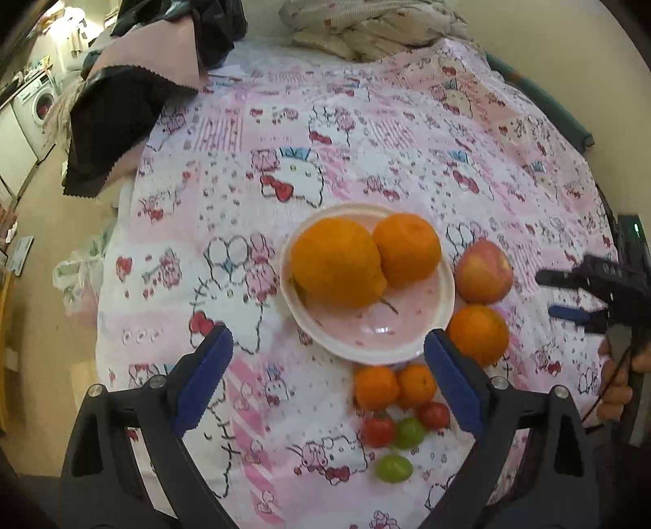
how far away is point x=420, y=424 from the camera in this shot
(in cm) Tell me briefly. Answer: 19 cm or so.
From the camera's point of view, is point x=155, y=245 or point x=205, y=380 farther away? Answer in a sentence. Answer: I think point x=155, y=245.
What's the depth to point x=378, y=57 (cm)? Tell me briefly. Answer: 65 cm from the camera.
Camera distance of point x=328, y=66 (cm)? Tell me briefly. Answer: About 66 cm.
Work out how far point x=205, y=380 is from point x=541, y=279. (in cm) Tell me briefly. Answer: 28 cm
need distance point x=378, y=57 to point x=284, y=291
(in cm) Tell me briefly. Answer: 87 cm
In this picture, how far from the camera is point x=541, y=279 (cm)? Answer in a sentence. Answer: It's about 18 cm away.
